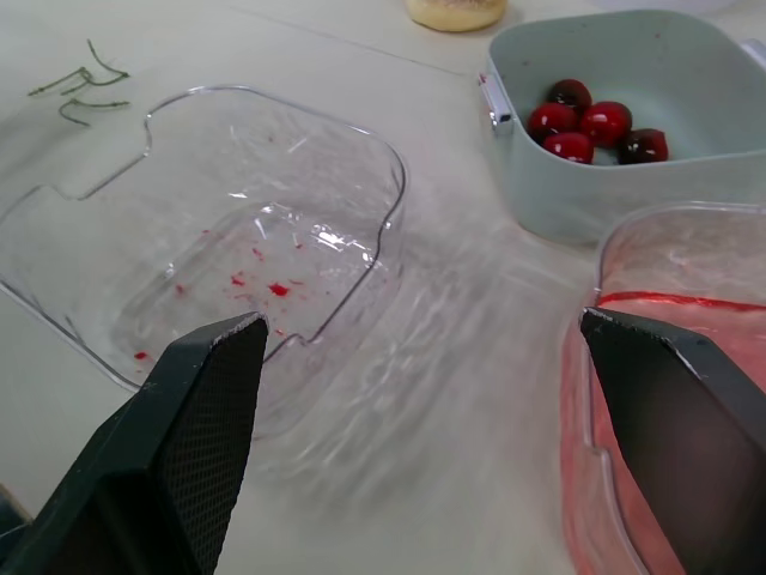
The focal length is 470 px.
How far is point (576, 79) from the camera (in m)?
0.329
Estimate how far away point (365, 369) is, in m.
0.229
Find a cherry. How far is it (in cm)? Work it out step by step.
Pixel: (607, 120)
Edges: (591, 106), (623, 138)
Apparent size = sqrt((623 - 591)**2 + (138 - 106)**2) = 45 px
True size ~ 2.9 cm
Depth = focal length * true size / apparent size = 470 * 2.9 / 45 = 30.3 cm
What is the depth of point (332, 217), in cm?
28.6
